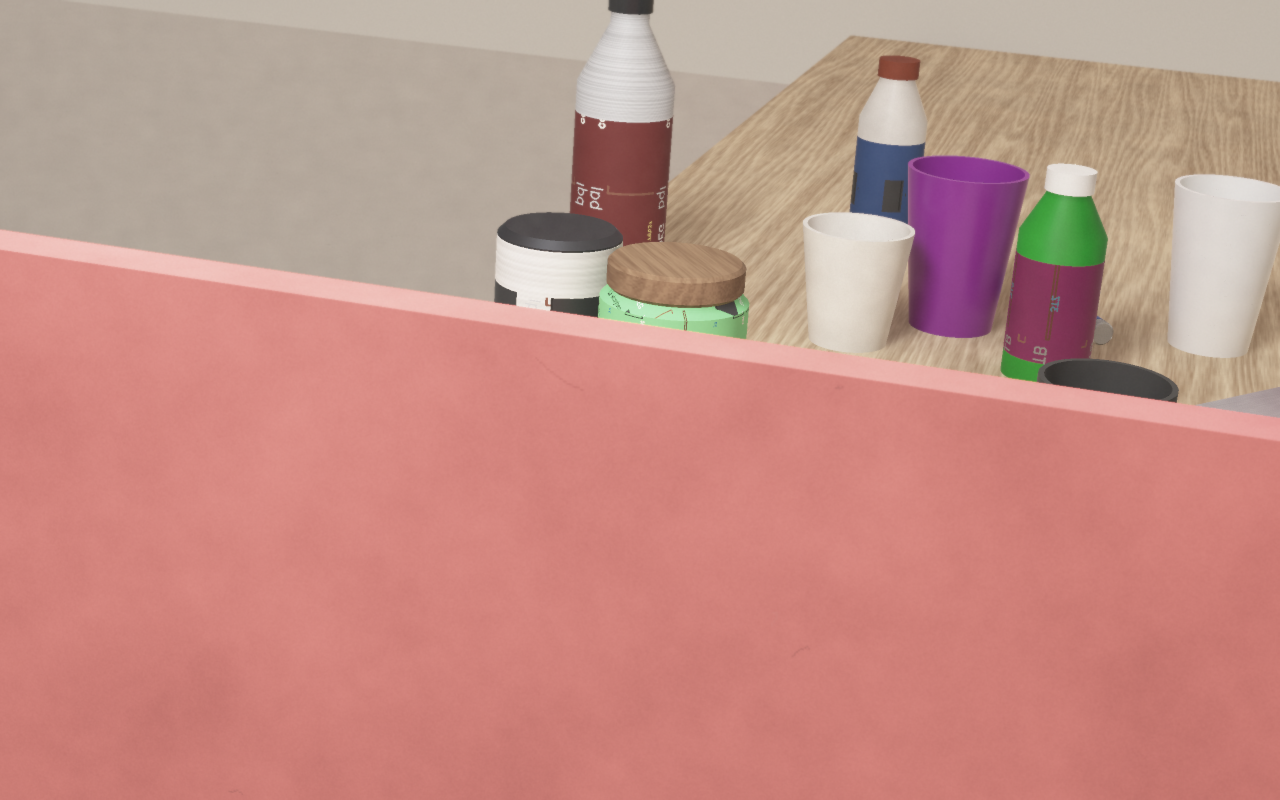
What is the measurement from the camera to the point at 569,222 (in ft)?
3.456

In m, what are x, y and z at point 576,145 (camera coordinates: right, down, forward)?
(-0.043, -0.171, 1.341)

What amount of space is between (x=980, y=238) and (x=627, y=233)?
9.21 inches

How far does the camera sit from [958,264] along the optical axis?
1.293 m

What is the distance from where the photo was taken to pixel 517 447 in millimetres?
609

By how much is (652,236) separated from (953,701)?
2.580 feet

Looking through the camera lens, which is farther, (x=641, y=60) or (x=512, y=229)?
(x=641, y=60)

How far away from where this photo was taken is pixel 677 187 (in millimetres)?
1660

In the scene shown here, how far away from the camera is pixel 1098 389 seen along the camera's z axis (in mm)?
1024

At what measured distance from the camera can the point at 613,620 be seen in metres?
0.619

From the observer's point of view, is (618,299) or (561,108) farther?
(561,108)

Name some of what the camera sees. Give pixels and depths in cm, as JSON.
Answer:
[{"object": "cup", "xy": [960, 241], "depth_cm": 128.6}]

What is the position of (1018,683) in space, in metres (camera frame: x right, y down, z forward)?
(0.111, 0.083, 0.588)

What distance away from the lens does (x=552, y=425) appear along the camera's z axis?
0.604m

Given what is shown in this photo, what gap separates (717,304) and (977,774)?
40.6 centimetres

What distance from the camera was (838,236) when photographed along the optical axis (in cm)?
130.2

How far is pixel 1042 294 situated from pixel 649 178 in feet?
0.917
